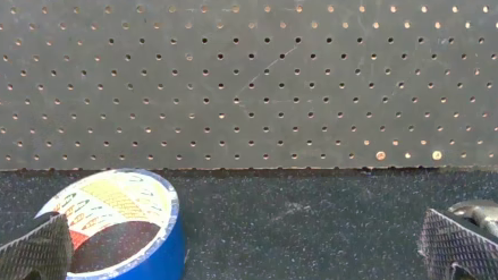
EE-frame delta to the tape at <112, 229>: Left by 0.101 m; down by 0.137 m; forward by 0.121 m.
